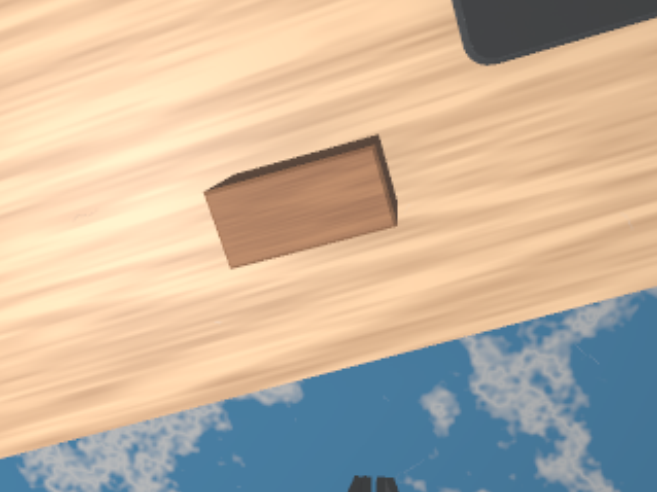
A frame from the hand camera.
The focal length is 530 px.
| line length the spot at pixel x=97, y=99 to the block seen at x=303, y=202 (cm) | 10 |
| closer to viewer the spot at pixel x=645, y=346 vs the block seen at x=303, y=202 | block seen at x=303, y=202 |
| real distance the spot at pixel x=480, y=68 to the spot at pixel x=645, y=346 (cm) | 13 |
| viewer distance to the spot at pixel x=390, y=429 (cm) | 24 |
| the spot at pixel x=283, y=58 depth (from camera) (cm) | 19 |
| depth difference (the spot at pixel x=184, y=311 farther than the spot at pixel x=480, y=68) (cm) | 5 |
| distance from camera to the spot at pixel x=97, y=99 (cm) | 21 |
